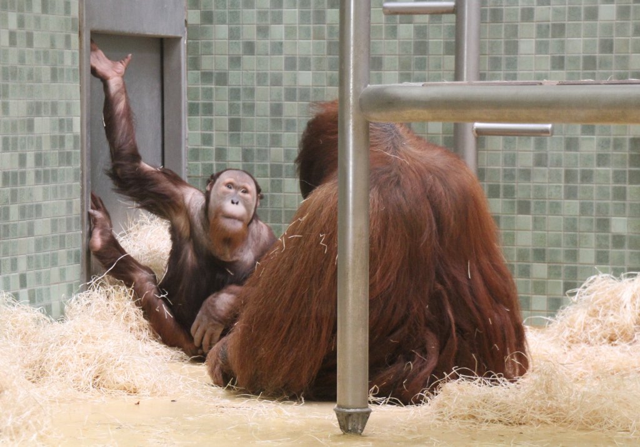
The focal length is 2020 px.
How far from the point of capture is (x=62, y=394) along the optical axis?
4605 mm

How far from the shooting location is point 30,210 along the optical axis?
18.4ft

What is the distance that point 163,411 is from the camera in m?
4.38

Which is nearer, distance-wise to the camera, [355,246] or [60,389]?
[355,246]

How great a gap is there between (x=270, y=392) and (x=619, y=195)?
236cm

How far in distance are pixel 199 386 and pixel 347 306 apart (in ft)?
4.46

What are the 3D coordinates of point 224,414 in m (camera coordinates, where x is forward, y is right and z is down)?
(4.29, -0.20, 0.41)

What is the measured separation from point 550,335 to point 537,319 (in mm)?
685

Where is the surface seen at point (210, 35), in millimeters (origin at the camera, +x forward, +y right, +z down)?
(7309, -395, -679)

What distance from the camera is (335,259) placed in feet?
14.8

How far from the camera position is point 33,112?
559 centimetres

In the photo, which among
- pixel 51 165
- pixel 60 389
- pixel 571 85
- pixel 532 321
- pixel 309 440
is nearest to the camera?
pixel 571 85

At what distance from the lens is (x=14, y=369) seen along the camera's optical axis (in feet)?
14.5

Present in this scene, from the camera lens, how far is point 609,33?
6.68 metres

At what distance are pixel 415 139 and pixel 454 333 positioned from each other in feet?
2.15

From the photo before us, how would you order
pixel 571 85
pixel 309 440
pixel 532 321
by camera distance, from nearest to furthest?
pixel 571 85 < pixel 309 440 < pixel 532 321

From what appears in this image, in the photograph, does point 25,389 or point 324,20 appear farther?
point 324,20

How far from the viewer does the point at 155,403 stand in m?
4.57

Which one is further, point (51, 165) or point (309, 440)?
point (51, 165)

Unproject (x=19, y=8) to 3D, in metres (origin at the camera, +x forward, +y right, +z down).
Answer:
(5.48, -0.82, -0.58)

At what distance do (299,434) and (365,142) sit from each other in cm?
60

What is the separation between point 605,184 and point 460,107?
3.46 meters

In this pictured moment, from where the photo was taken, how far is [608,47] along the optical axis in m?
6.68
